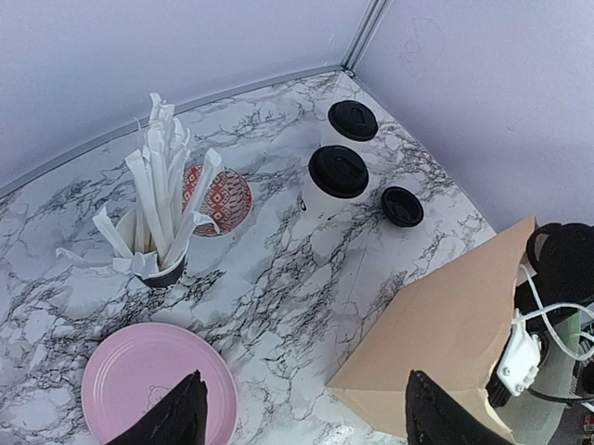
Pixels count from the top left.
Can you see whether the spot at pixel <71, 53> or the spot at pixel <88, 164> is farther from the camera? -> spot at pixel <88, 164>
Can you see whether the spot at pixel <337, 421> or the spot at pixel <127, 220> is farther from the camera? -> spot at pixel <337, 421>
Can you see whether the spot at pixel <57, 374> or the spot at pixel <113, 99> is farther from the camera? -> spot at pixel <113, 99>
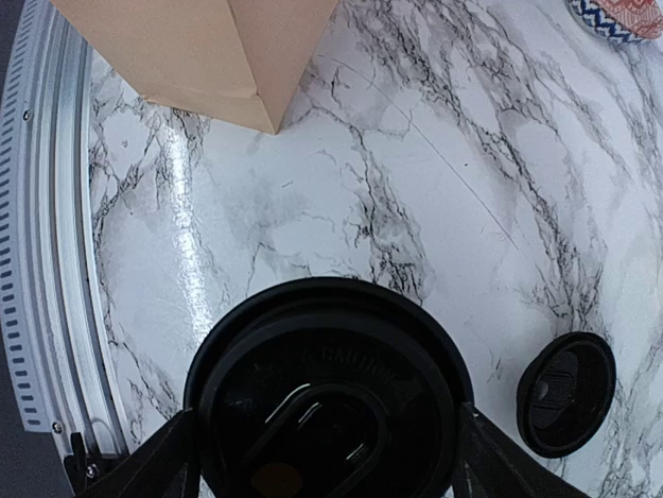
Can you see whether the spot at pixel <380, 324> or the spot at pixel <445, 120> is farther from the camera? -> spot at pixel <445, 120>
Can you see whether the spot at pixel <83, 475> or the spot at pixel <446, 453> is farther from the camera? -> spot at pixel <83, 475>
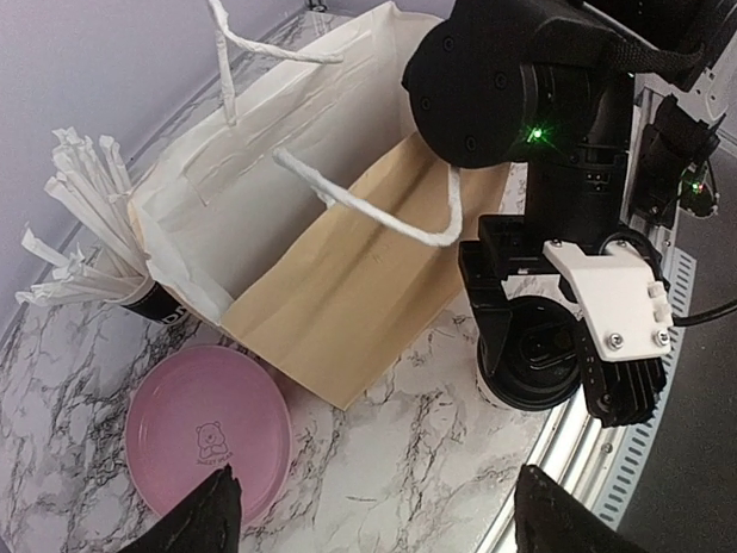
Can you see whether the spot at pixel <309, 515> or the spot at pixel <475, 20> is farther from the camera? -> spot at pixel <309, 515>
Can you see whether the spot at pixel <514, 42> or the spot at pixel <78, 415> is farther from the camera? -> spot at pixel <78, 415>
